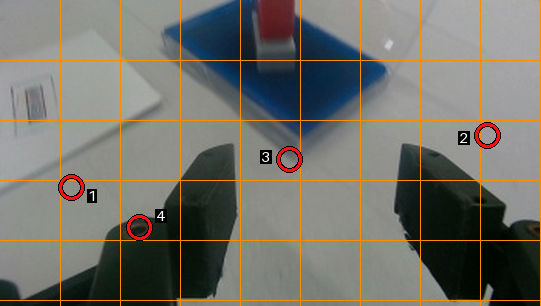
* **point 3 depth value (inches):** 7.4
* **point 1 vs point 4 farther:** point 1
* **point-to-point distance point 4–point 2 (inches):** 8.3
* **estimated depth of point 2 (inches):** 7.9
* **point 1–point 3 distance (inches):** 4.5
